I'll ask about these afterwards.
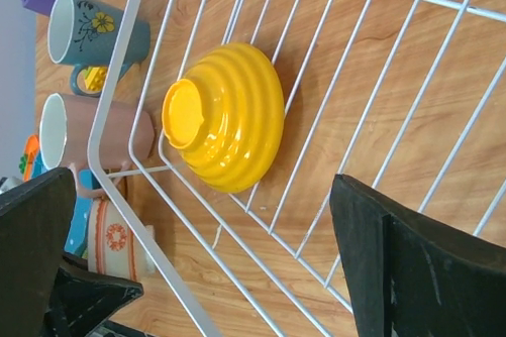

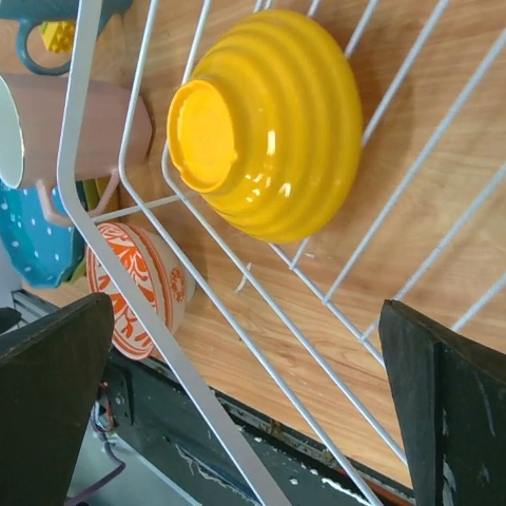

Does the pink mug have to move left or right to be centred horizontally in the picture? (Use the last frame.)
right
